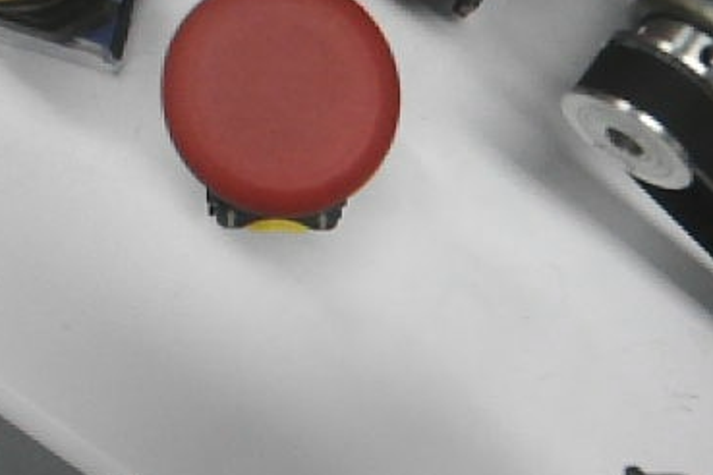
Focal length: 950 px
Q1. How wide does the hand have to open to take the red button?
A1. around 38 millimetres

